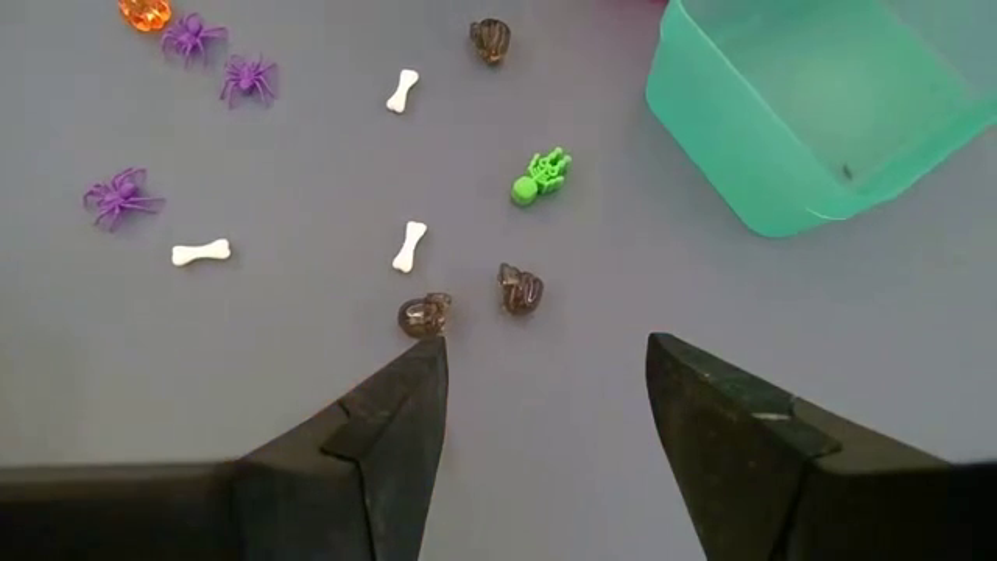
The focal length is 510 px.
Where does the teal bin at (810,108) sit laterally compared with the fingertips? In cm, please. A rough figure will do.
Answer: Close to 16 cm to the right.
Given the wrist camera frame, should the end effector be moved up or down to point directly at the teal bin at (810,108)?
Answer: Up, in the image.
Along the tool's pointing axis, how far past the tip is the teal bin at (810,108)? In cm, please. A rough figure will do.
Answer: Approximately 20 cm.
